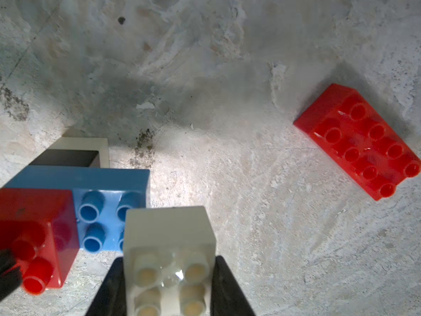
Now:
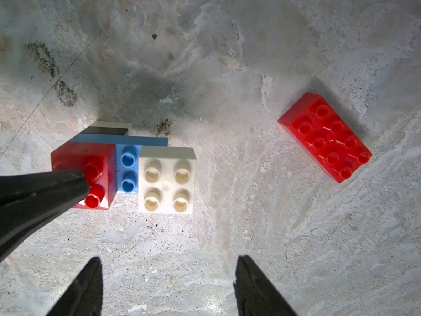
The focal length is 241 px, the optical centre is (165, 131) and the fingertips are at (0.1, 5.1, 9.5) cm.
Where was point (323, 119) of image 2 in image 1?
[357, 121]
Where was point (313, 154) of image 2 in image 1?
[343, 166]
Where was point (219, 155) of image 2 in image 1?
[218, 170]
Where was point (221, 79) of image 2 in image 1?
[215, 73]
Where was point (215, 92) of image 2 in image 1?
[209, 90]
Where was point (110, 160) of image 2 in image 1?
[63, 215]
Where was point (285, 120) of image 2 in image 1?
[303, 121]
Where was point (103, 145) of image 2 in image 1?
[52, 194]
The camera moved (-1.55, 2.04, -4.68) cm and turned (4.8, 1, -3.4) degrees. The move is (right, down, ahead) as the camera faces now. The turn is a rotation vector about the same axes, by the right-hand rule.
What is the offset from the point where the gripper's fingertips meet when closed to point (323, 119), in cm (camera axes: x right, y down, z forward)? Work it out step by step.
In image 1: (357, 121)
Lens distortion: small
Corrected for the turn = (357, 121) rotated by (-4.8, -1, 3.4) degrees = (350, 152)
Shift in y = 152 - 119 = 33 px
Pixels from centre = 152 - 131 = 21 px
Depth = (focal length * move down - pixels from centre * move ahead) / shift = (241 * 2.04 - 21 * (-4.68)) / 33 = (491.64 - (-98.28)) / 33 = 589.92 / 33 = 17.9 cm
Right of the camera = (x - centre x) * depth / focal length = (323 - 165) * 17.9 / 241 = 11.7 cm
Down from the camera = (y - centre y) * depth / focal length = (119 - 131) * 17.9 / 241 = -0.9 cm
Offset = (right, down, depth) - fingertips = (11.7, -0.9, 17.9) - (0.1, 5.1, 9.5) = (11.6, -6.0, 8.4) cm
Would closing now pinch that exact spot? no
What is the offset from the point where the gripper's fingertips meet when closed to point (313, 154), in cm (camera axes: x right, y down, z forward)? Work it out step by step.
In image 1: (343, 166)
Lens distortion: small
Corrected for the turn = (343, 166) rotated by (-4.8, -1, 3.4) degrees = (337, 197)
Shift in y = 197 - 154 = 43 px
Pixels from centre = 197 - 131 = 66 px
Depth = (focal length * move down - pixels from centre * move ahead) / shift = (241 * 2.04 - 66 * (-4.68)) / 43 = (491.64 - (-308.88)) / 43 = 800.52 / 43 = 18.6 cm
Right of the camera ~ 11.4 cm
Down from the camera ~ 1.6 cm
Offset = (right, down, depth) - fingertips = (11.4, 1.6, 18.6) - (0.1, 5.1, 9.5) = (11.3, -3.5, 9.1) cm
Would closing now pinch that exact spot? no
